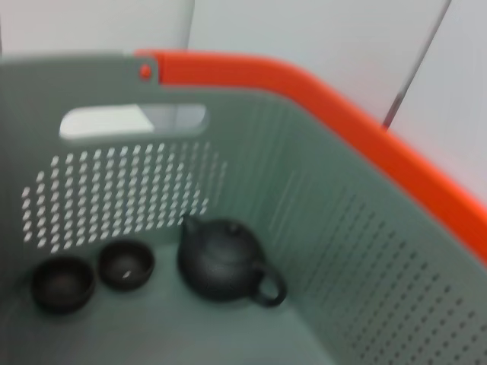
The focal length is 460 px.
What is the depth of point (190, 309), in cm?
39.5
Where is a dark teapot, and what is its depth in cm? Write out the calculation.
Location: (222, 264)
Edges: (177, 255), (271, 266)
Span in the image = sqrt((271 - 177)^2 + (266 - 255)^2) = 95 px
True span ≈ 8.4 cm
Distance = focal length * true span / span in the image = 460 * 8.4 / 95 = 40.7 cm
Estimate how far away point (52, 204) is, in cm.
33.7
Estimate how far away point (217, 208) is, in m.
0.430
